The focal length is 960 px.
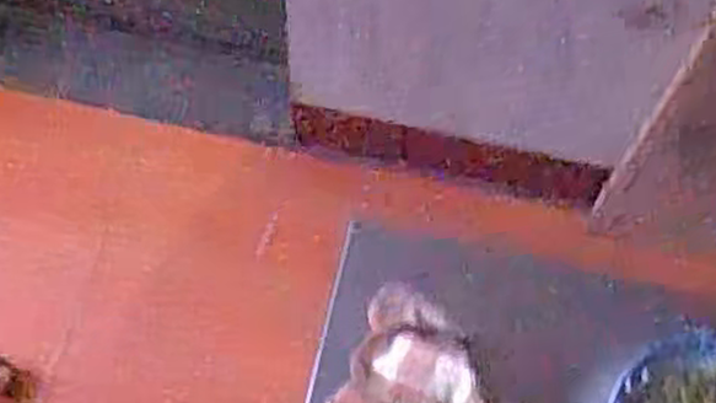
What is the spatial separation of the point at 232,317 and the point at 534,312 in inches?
11.95

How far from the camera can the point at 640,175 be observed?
914 mm

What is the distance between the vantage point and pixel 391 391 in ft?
3.03

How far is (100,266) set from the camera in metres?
0.98

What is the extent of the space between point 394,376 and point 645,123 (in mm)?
334

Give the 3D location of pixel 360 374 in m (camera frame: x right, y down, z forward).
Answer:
(0.003, 0.167, 0.932)

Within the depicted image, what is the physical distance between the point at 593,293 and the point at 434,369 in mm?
178

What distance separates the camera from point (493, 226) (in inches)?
36.84

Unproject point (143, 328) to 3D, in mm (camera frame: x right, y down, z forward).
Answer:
(-219, 130, 985)

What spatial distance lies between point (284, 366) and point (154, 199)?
0.21 metres

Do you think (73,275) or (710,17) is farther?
(73,275)

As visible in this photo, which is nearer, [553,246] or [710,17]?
[710,17]

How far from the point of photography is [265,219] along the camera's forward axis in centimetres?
96.5

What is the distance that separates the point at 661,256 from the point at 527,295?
14.1 cm

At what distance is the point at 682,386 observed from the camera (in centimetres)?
92.7

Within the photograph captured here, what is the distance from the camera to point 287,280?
0.97 m

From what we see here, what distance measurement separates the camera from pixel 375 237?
0.94 m

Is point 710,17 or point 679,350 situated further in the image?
point 679,350

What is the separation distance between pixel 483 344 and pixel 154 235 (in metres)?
0.35

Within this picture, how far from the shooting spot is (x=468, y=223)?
93.8 centimetres

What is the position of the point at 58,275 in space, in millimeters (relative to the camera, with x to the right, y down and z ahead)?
(-304, 76, 982)
